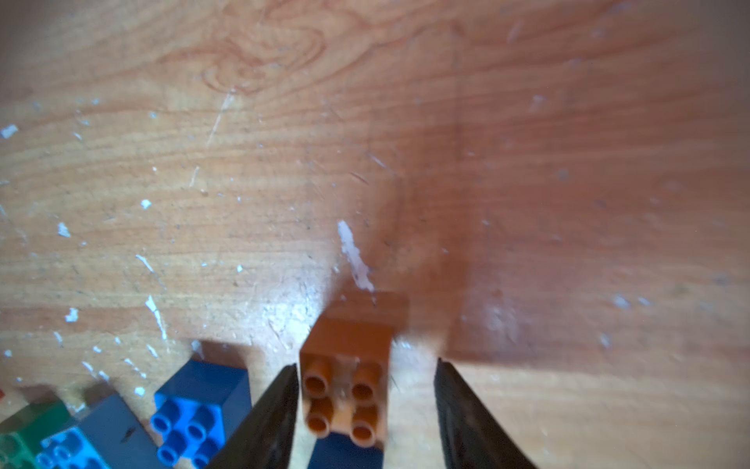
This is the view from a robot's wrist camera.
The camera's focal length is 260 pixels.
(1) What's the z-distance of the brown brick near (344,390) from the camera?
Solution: Around 9.0 centimeters.
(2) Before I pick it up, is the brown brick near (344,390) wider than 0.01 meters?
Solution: yes
